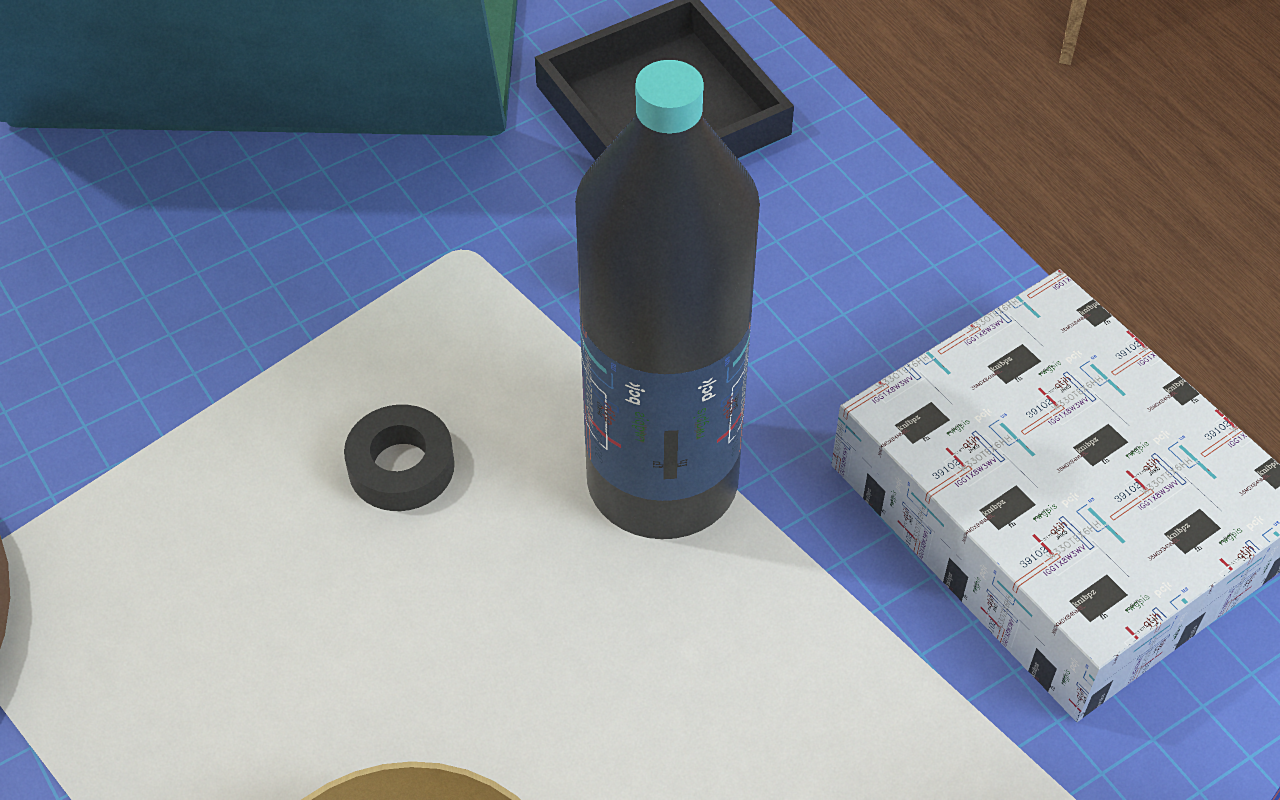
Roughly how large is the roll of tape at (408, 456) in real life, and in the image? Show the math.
Real size ~ 6.0 cm
Edge pixels: (346, 465), (452, 450)
Size in pixels = sqrt((452 - 346)**2 + (465 - 450)**2) = 107 px
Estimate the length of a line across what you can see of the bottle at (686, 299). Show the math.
Real size ~ 8.5 cm
Edge pixels: (579, 299), (752, 299)
Size in pixels = 752 - 579 = 173 px
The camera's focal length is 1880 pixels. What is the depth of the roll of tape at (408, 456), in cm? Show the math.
Distance from the camera = focal length * real size / size in pixels = 1880 * 6.0 / 107 = 105.4 cm
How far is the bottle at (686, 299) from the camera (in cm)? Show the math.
Distance from the camera = focal length * real size / size in pixels = 1880 * 8.5 / 173 = 92.4 cm
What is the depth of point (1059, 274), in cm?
109.6
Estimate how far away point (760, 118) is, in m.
1.22
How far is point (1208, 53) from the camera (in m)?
2.24
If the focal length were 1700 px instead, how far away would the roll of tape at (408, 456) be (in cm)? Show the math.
Distance from the camera = focal length * real size / size in pixels = 1700 * 6.0 / 107 = 95.3 cm
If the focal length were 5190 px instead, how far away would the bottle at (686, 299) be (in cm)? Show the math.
Distance from the camera = focal length * real size / size in pixels = 5190 * 8.5 / 173 = 255.0 cm
